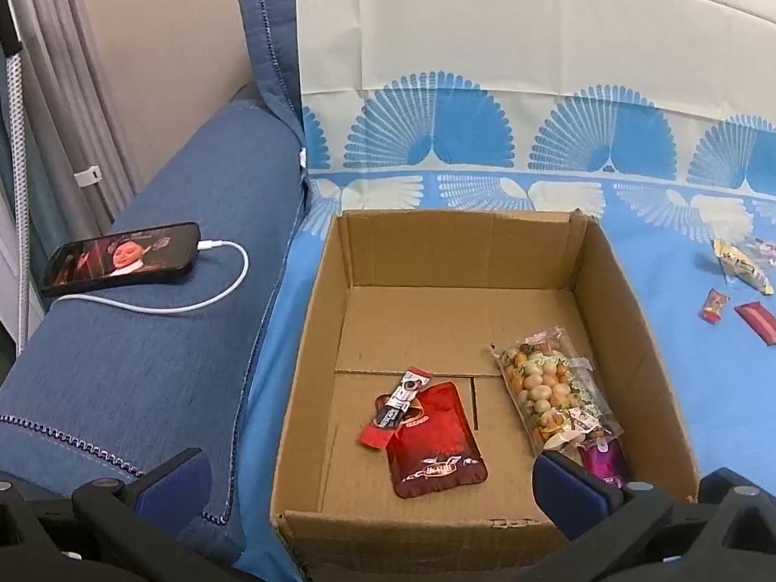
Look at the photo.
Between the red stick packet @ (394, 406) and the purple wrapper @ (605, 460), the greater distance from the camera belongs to the red stick packet.
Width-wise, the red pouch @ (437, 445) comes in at 3.0 inches.
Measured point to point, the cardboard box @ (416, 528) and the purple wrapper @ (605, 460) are 8.0 inches apart.
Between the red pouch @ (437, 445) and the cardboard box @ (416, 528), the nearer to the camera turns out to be the cardboard box.
